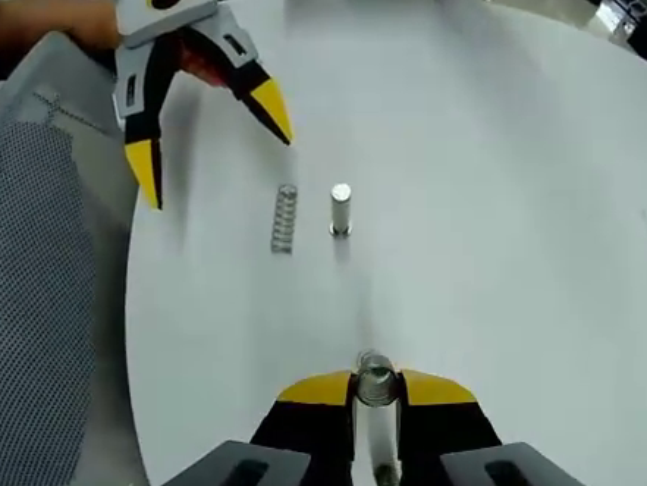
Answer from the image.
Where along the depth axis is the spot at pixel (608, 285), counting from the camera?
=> 20.4 centimetres.
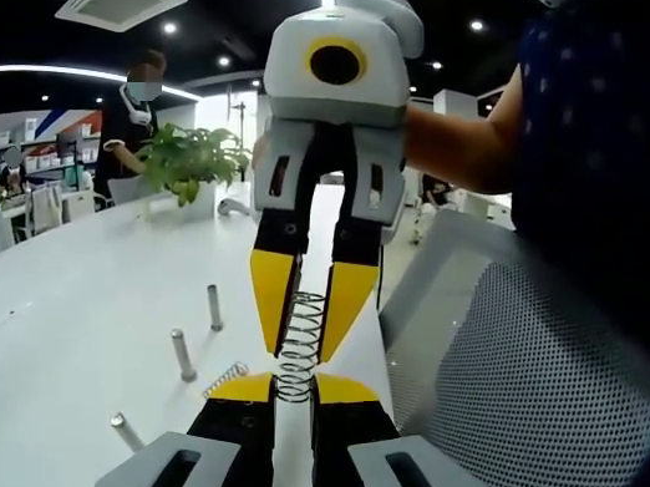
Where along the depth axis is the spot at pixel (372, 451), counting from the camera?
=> 4.9 centimetres.
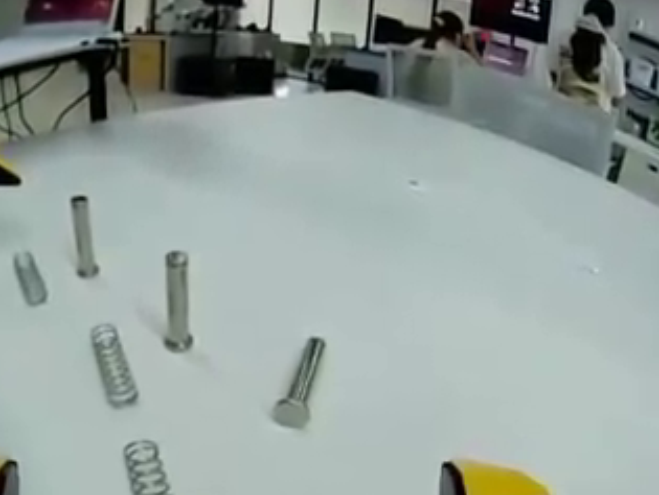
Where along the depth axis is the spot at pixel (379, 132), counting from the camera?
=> 82.0 centimetres.
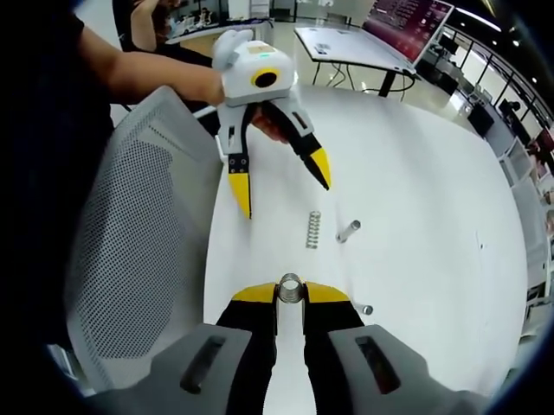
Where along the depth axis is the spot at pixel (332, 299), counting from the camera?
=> 8.3 centimetres.
